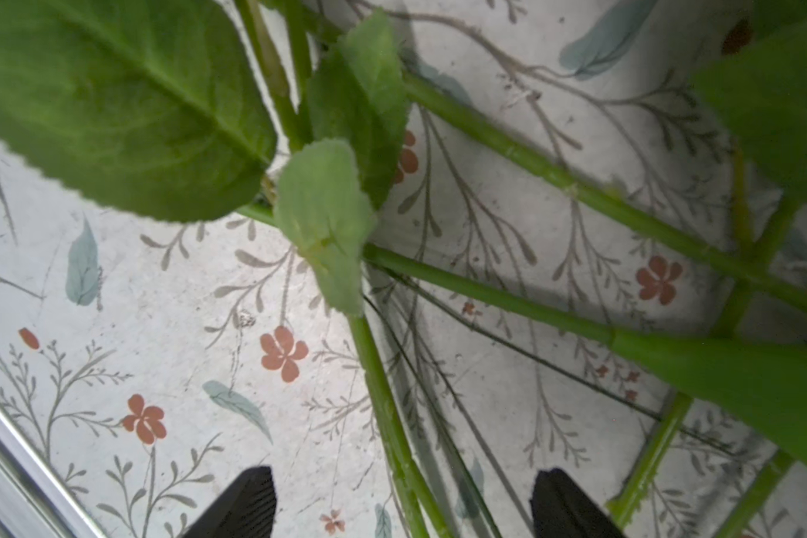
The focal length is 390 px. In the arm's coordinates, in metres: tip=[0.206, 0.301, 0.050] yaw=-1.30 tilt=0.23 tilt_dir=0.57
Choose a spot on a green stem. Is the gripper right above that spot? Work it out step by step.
Green stem: at (390, 406)
Going straight down, the gripper lands at: (418, 387)
Gap right in the picture: about -0.009 m
Gap up in the picture: about -0.004 m
Picture right, in the arm's axes = (cos(yaw), sin(yaw)) = (cos(-1.30), sin(-1.30)) = (0.267, -0.964)
Picture up, in the arm's axes = (-sin(yaw), cos(yaw)) = (0.964, 0.267)
Move = gap right * picture right + gap up * picture up = -0.009 * (0.267, -0.964) + (-0.004) * (0.964, 0.267) = (-0.006, 0.008) m
New position = tip + move = (0.206, 0.301) + (-0.006, 0.008) = (0.200, 0.309) m
Length of the move = sqrt((-0.006)^2 + 0.008^2) = 0.010 m
Lined up (within 0.02 m)? 0.010 < 0.02, so yes
